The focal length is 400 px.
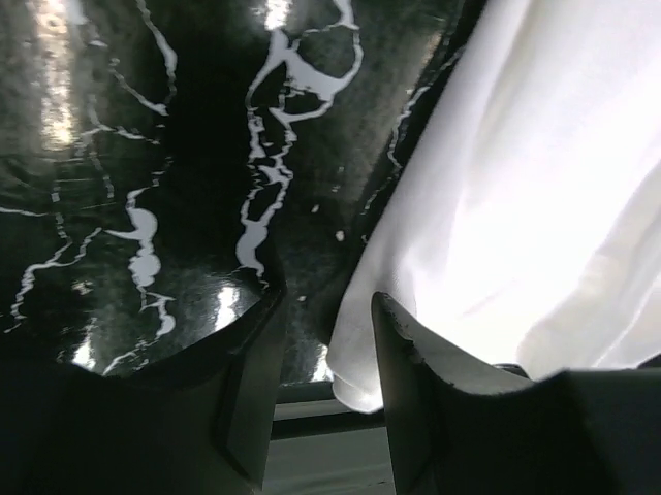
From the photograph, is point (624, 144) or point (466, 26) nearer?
point (466, 26)

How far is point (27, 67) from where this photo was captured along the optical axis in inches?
3.50

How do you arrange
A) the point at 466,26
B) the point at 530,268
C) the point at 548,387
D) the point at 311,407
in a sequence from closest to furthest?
the point at 548,387, the point at 466,26, the point at 530,268, the point at 311,407

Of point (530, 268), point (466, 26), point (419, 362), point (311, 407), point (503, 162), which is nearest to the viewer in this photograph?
point (419, 362)

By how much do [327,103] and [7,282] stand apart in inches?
4.19

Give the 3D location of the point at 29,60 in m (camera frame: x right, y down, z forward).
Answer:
(-0.067, -0.042, 0.088)

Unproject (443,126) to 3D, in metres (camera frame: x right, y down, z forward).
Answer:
(0.033, -0.037, 0.120)

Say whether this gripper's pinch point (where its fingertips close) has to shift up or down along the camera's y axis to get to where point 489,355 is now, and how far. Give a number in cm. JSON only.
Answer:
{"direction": "down", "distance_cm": 3.4}

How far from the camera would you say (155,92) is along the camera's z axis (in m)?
0.099

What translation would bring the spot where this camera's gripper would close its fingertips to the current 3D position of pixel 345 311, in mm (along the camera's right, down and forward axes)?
(7, 5, 9)

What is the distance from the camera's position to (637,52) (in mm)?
124

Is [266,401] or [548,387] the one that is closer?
[548,387]

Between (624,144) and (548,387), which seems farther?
(624,144)

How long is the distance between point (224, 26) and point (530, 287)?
6.39 inches

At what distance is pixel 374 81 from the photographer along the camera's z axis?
114 mm

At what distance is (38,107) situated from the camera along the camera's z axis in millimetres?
94

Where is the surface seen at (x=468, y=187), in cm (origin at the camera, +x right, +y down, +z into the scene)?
(4.6, -2.2, 13.7)

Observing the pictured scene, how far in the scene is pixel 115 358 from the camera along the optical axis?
0.144 m

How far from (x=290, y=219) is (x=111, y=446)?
0.315 feet

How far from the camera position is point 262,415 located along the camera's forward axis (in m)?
0.114

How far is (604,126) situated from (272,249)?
0.122 m

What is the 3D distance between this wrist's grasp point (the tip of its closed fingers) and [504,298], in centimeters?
8.8

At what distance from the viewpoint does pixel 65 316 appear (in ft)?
0.421

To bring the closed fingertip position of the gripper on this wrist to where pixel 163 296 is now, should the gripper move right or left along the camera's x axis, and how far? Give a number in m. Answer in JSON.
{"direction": "left", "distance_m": 0.055}

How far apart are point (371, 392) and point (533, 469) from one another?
0.132 m

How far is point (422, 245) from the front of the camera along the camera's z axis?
0.144m

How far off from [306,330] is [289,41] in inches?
4.22
